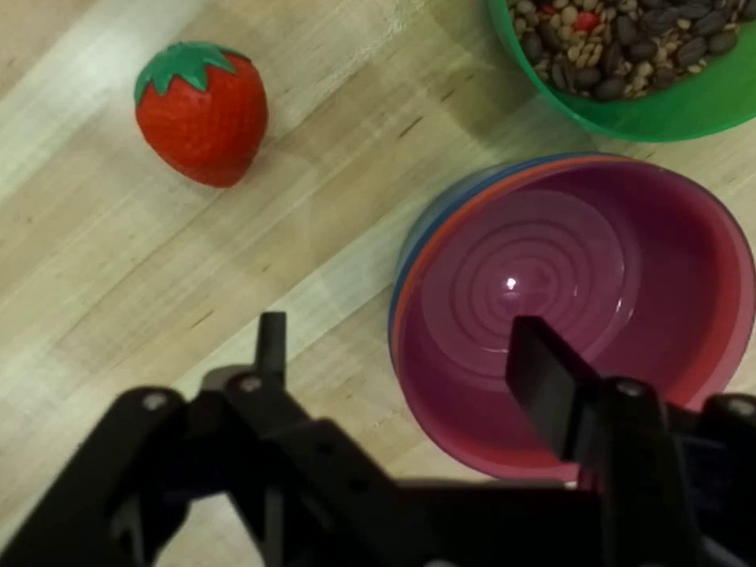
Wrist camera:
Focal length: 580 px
Is the strawberry small enough across to fit a 0.07 m opening?
Yep
Compare the depth of the strawberry and the pink bowl; which is closer to the camera?
The strawberry
